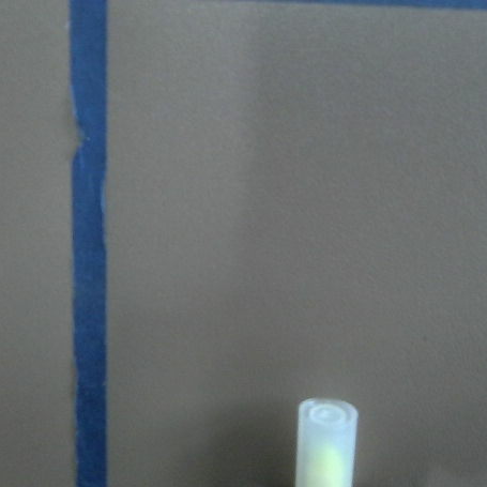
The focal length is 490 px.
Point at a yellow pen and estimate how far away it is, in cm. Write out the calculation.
Pixel: (324, 456)
Endpoints: (295, 455), (354, 458)
Apparent size = sqrt((354 - 295)^2 + (458 - 455)^2) = 59 px
Physical size ≈ 1.6 cm
Depth = focal length * physical size / apparent size = 490 * 1.6 / 59 = 13.3 cm
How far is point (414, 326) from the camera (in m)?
0.139
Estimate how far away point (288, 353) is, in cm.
14.3
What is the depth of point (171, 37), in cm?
13.0
